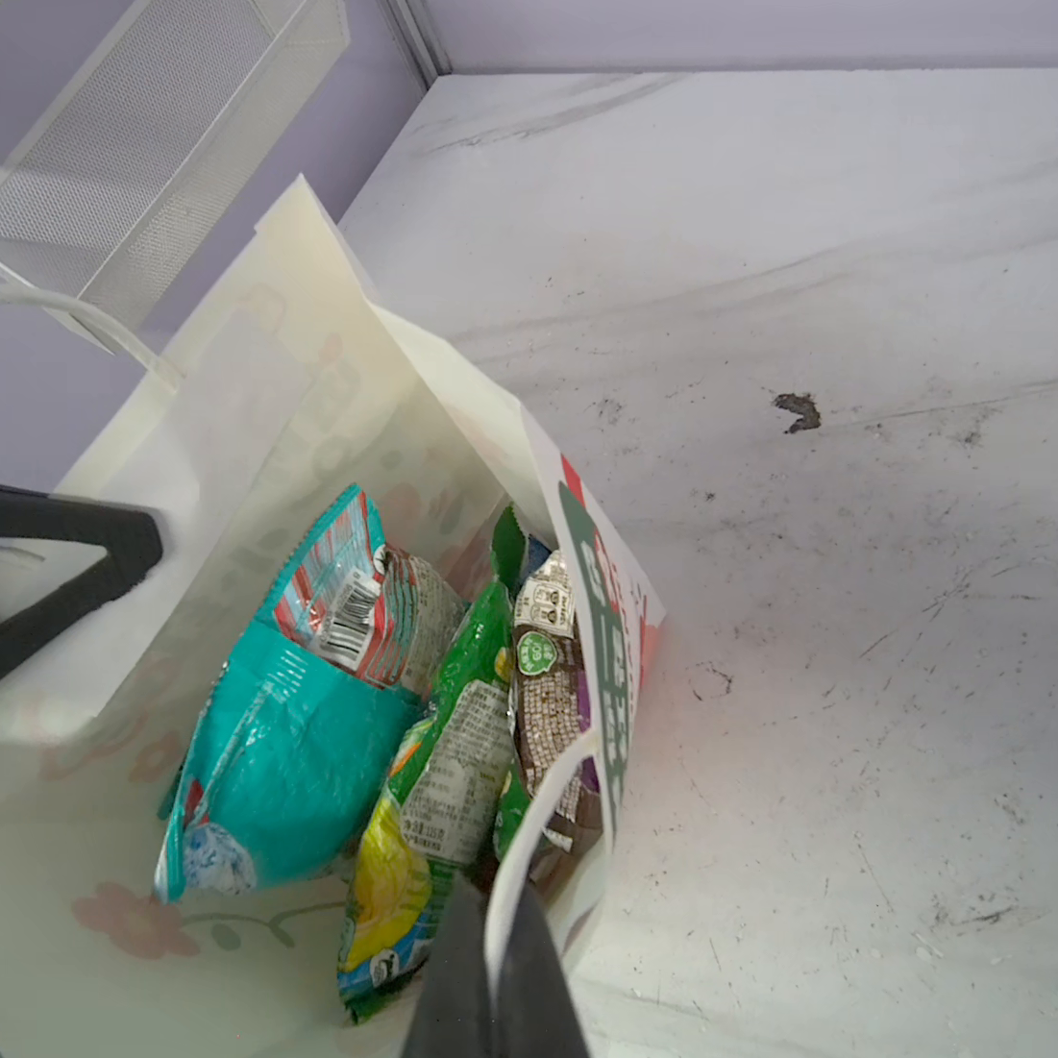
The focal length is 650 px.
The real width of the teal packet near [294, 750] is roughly 0.063 m.
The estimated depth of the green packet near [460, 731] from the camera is 0.228 m.
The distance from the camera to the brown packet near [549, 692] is 0.224 m.
